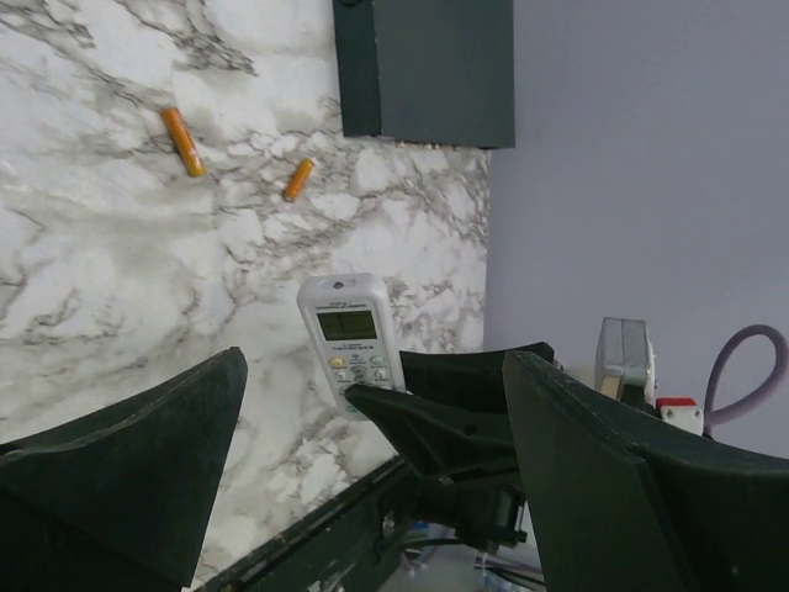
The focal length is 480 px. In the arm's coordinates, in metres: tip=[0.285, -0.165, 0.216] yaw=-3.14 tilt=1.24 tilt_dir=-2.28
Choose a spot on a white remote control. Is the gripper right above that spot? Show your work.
White remote control: pixel (347, 311)
Going straight down, the gripper lands at: (38, 325)
Error right in the image ≈ 0.090 m
Error up in the image ≈ 0.006 m
Image right, in the arm's axes = (cos(yaw), sin(yaw)) = (cos(-3.14), sin(-3.14)) = (-1.000, -0.002)
Image up, in the arm's axes = (-sin(yaw), cos(yaw)) = (0.002, -1.000)
Move = error right × image right + error up × image up = 0.090 × (-1.000, -0.002) + 0.006 × (0.002, -1.000) = (-0.090, -0.006) m
Target = tip + move = (0.285, -0.165) + (-0.090, -0.006) = (0.195, -0.171) m
Length of the move = √((-0.090)² + (-0.006)²) = 0.090 m
Lined up (within 0.02 m)? 0.090 ≥ 0.02, so no
